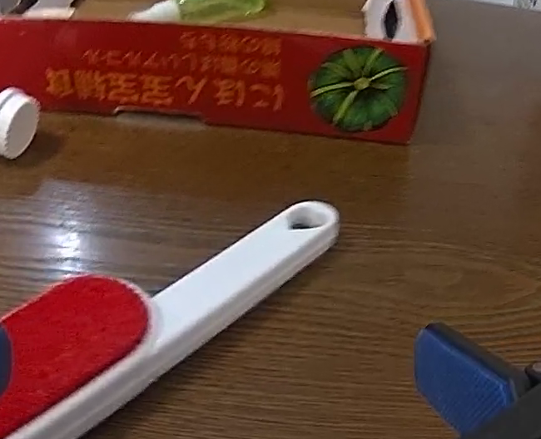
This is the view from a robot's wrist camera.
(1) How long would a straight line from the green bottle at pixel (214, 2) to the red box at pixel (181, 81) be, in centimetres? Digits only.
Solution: 16.7
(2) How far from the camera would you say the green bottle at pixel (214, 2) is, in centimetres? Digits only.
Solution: 50.3
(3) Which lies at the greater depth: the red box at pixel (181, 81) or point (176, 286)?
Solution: red box at pixel (181, 81)
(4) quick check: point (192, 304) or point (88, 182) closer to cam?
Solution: point (192, 304)
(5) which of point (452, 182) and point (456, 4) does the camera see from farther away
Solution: point (456, 4)
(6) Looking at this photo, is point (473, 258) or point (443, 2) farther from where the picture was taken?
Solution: point (443, 2)
